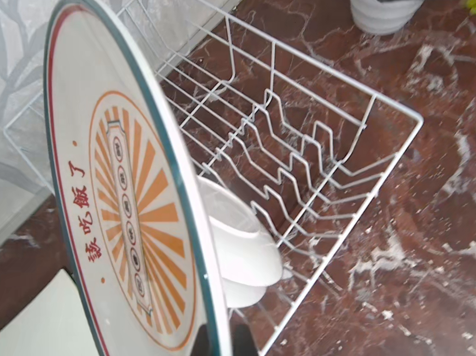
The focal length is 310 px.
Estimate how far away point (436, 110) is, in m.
0.45
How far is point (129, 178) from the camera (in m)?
0.14
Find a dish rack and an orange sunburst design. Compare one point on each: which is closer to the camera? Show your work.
Dish rack: at (291, 132), depth ≈ 48.5 cm
Orange sunburst design: at (134, 189), depth ≈ 14.2 cm
Depths: 14.2 < 48.5
Answer: orange sunburst design
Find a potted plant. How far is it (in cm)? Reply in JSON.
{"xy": [381, 18], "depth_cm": 48.0}
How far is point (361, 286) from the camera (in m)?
0.39
